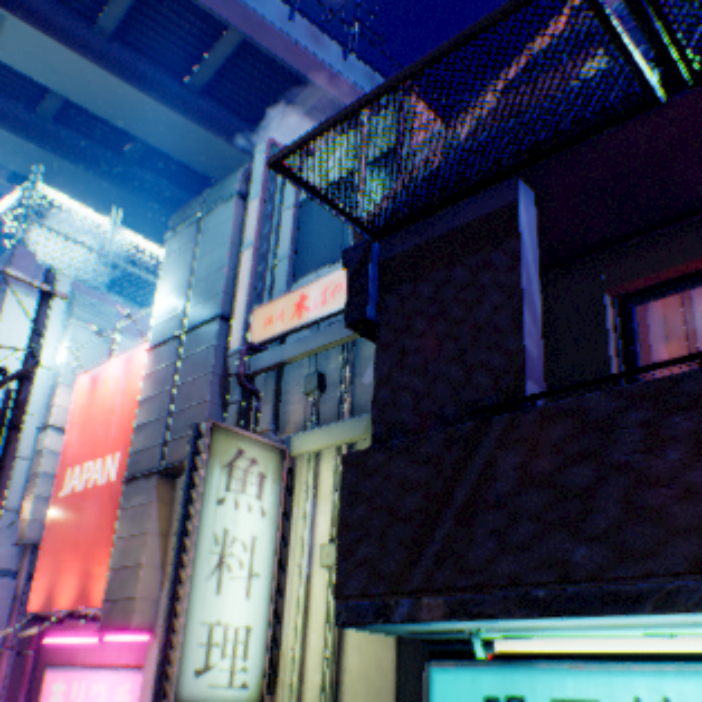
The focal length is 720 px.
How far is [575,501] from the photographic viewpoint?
12.7 ft

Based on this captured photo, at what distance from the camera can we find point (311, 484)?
9535 millimetres

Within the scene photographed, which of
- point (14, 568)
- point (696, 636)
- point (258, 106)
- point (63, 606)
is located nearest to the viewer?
point (696, 636)

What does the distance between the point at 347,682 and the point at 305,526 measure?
2.16 meters

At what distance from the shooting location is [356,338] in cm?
973

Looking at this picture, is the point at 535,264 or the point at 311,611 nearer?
the point at 535,264

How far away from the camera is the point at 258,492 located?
9.25 metres

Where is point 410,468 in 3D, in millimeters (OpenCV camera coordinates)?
(398, 805, 4751)

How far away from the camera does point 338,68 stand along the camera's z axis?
2837 cm

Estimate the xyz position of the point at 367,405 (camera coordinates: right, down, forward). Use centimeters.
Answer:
(22, 76, 950)

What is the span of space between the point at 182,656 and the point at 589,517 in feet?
18.7

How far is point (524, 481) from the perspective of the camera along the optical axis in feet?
13.5

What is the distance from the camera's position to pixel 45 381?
1561 cm

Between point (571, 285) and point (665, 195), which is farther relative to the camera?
point (571, 285)

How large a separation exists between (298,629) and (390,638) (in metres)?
1.41

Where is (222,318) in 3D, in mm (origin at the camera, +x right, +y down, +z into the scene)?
(-2142, -490, 12045)

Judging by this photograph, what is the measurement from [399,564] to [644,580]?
1.58 m

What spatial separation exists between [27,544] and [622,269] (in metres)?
12.9

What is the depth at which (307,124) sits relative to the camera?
2926 cm

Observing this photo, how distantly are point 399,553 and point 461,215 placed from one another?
8.45ft

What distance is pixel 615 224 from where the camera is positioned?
5.71 metres

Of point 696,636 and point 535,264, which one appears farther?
point 535,264

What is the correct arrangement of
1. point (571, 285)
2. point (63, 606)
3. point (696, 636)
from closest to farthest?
point (696, 636)
point (571, 285)
point (63, 606)
